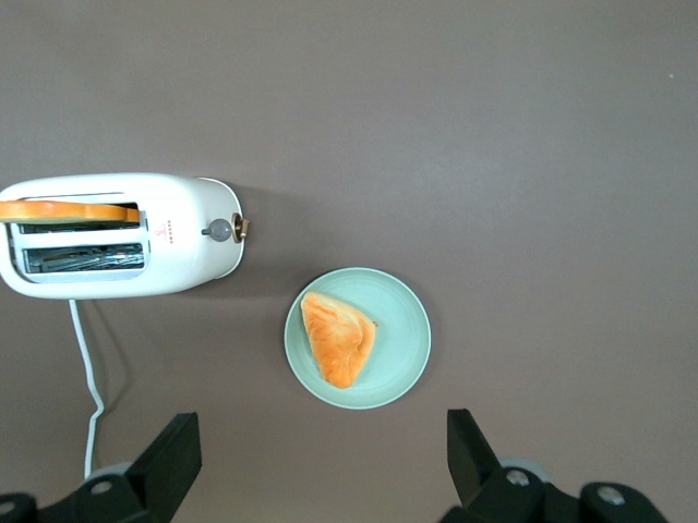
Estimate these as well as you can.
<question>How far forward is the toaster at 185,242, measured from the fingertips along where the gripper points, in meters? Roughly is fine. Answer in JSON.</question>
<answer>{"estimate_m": 0.27}</answer>
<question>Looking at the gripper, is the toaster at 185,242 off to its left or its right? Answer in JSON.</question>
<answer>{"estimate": "left"}</answer>
